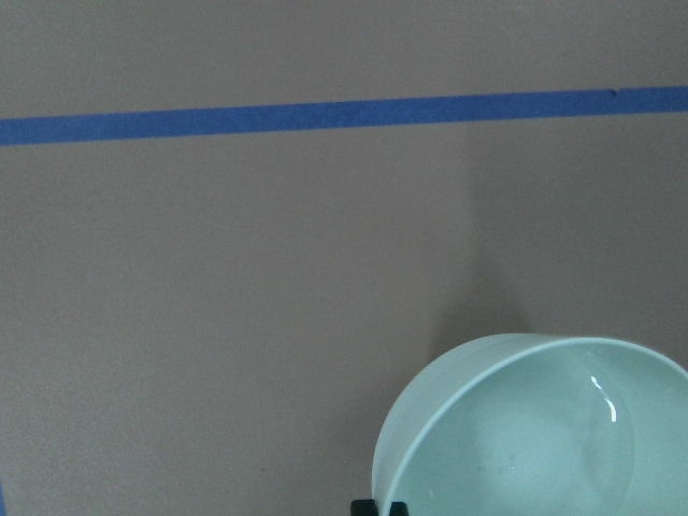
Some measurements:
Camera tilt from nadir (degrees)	9
